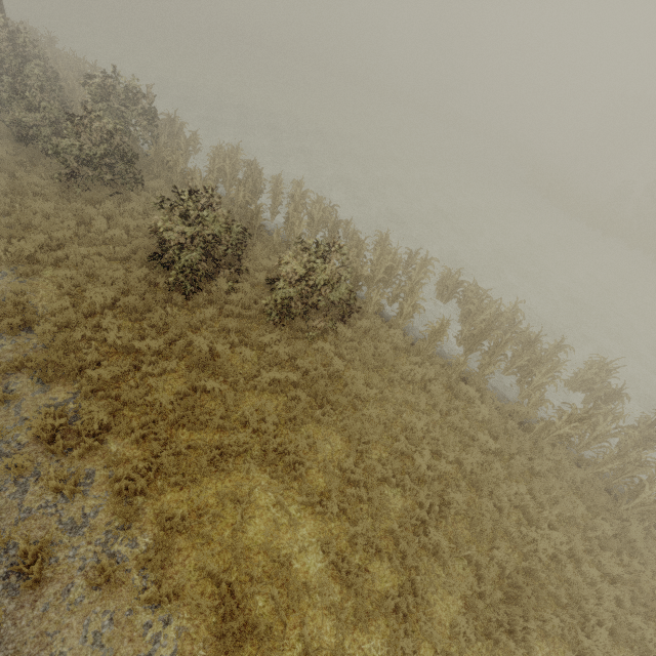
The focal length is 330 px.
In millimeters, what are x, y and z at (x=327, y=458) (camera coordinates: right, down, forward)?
(-12, 3072, 7711)

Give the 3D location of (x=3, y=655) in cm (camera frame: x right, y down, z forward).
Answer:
(-429, 433, 434)

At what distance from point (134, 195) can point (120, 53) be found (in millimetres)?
32186

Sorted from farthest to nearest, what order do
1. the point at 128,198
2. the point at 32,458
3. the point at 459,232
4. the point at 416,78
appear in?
the point at 416,78
the point at 459,232
the point at 128,198
the point at 32,458

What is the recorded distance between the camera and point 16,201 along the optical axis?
1116cm

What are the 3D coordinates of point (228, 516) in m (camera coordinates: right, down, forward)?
(-1.93, 3.64, 6.34)

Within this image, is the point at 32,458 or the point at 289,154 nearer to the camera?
the point at 32,458

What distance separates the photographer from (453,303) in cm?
1479

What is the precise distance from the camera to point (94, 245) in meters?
10.9

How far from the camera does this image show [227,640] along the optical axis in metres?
4.82

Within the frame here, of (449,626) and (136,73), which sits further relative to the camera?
(136,73)

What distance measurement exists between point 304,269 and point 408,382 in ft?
15.3

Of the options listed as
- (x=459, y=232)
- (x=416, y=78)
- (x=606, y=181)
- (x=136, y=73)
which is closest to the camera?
(x=459, y=232)

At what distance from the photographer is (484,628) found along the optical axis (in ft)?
19.7

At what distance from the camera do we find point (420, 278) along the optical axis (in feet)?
43.2

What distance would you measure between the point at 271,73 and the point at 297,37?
95.4ft

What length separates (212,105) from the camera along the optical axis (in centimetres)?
2744

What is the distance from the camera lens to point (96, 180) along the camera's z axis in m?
13.0

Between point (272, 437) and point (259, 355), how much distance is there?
275cm

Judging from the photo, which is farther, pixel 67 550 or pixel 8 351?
pixel 8 351
